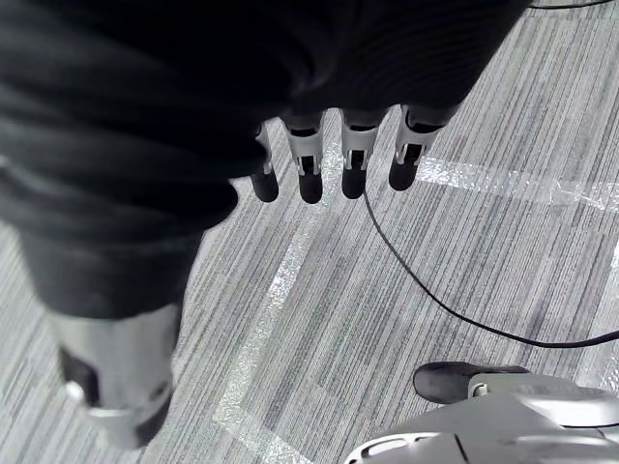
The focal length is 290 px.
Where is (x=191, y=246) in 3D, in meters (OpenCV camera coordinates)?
(-0.028, 0.001, 0.074)

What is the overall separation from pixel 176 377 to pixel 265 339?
0.238 m

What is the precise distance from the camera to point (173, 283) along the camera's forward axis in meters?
0.092

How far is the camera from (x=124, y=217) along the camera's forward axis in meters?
0.061

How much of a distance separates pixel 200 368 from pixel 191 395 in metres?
0.060

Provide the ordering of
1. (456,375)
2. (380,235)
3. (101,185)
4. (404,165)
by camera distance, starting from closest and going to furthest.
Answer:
(101,185), (404,165), (456,375), (380,235)

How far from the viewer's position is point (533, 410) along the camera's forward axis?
0.234 m

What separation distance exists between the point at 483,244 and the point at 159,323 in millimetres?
597

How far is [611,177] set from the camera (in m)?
0.510

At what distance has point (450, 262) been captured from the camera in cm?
56.0

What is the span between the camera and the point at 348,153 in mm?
148

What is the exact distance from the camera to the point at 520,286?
1.694ft

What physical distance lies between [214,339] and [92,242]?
668mm

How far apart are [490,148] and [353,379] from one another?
53.5 cm

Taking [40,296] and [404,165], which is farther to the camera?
[404,165]

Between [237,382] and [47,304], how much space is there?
61.6 centimetres

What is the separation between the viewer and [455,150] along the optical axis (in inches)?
24.10

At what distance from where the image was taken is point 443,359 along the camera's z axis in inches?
20.57

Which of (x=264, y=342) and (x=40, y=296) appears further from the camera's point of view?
(x=264, y=342)

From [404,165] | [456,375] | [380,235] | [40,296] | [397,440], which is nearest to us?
[40,296]

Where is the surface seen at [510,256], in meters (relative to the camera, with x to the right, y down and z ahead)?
(0.381, 0.024, 0.533)

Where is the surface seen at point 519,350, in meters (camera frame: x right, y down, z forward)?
(0.371, 0.182, 0.494)
